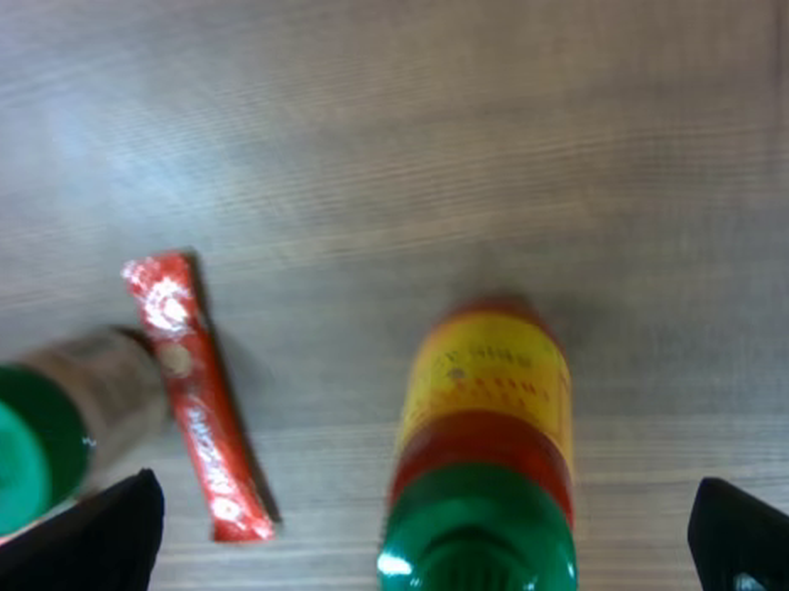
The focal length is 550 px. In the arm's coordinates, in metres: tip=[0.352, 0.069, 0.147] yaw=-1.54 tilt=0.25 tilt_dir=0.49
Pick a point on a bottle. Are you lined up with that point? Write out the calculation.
Bottle: pixel (485, 443)
Going straight down, the gripper lands at: (440, 431)
Error right in the image ≈ 0.010 m
Error up in the image ≈ -0.002 m
Image right, in the arm's axes = (cos(yaw), sin(yaw)) = (cos(-1.54), sin(-1.54)) = (0.031, -1.000)
Image up, in the arm's axes = (-sin(yaw), cos(yaw)) = (1.000, 0.031)
Move = error right × image right + error up × image up = 0.010 × (0.031, -1.000) + (-0.002) × (1.000, 0.031) = (-0.002, -0.010) m
Target = tip + move = (0.352, 0.069) + (-0.002, -0.010) = (0.350, 0.059) m
Distance to move = √((-0.002)² + (-0.010)²) = 0.010 m
Lined up (within 0.02 m)? 0.010 < 0.02, so yes
